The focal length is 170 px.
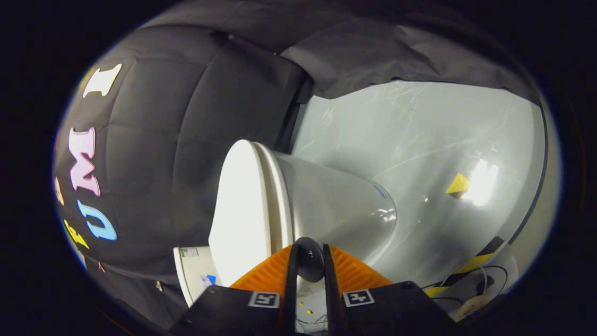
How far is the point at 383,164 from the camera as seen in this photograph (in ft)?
1.510

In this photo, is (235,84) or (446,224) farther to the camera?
(235,84)

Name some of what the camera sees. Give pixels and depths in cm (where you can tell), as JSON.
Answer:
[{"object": "yellow marker", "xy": [458, 185], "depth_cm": 27.2}, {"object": "glossy grey floor", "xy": [422, 139], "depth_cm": 37.0}, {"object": "glossy bowl", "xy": [337, 203]}, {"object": "small dark round knob", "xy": [310, 260], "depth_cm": 12.1}, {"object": "black cloth wall", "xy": [178, 139], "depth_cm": 55.6}]

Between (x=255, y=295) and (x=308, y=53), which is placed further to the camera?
(x=308, y=53)

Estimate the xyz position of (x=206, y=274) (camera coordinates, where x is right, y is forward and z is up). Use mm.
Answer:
(-297, 385, -366)

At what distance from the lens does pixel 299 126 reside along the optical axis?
2.836ft

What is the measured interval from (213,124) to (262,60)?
1.321ft

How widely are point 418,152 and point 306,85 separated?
28.32 inches

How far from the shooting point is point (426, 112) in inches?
14.28

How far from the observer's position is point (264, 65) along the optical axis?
655 millimetres

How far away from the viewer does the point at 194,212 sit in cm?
72.6

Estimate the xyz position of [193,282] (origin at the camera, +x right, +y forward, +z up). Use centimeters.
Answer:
(-32.4, 33.4, -37.8)

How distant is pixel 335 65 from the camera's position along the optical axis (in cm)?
59.7

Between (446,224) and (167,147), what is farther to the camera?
(167,147)

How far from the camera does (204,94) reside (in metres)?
0.548

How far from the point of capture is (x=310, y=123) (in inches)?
30.96

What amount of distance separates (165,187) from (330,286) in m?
0.797

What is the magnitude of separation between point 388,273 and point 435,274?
0.143 m
